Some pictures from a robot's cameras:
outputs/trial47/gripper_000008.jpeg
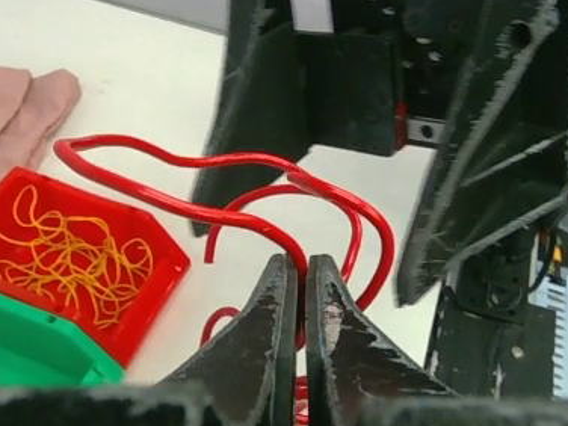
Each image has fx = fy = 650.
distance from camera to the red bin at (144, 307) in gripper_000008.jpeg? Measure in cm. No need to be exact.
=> Roughly 57cm
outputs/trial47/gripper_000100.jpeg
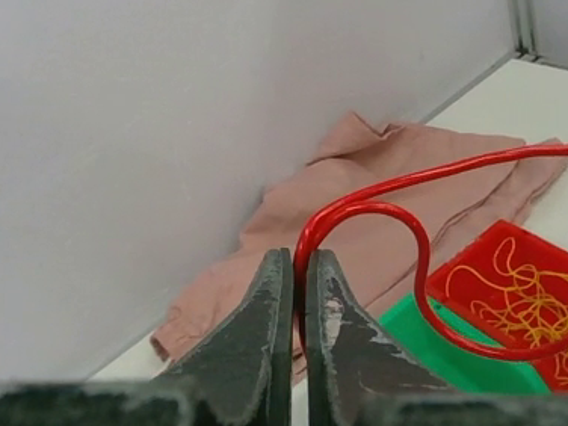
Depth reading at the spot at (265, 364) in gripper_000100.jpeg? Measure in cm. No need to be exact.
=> Roughly 9cm
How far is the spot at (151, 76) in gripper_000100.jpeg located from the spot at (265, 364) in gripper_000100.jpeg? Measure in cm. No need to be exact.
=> Roughly 69cm
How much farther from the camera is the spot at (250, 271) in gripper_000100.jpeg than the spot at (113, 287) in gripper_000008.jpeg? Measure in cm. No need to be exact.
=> 19cm
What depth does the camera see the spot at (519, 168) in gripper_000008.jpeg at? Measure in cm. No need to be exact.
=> Roughly 21cm
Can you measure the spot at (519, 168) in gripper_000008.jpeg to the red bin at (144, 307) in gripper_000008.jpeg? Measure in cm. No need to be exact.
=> Roughly 42cm
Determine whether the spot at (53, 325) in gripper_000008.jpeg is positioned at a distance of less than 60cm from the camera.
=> Yes
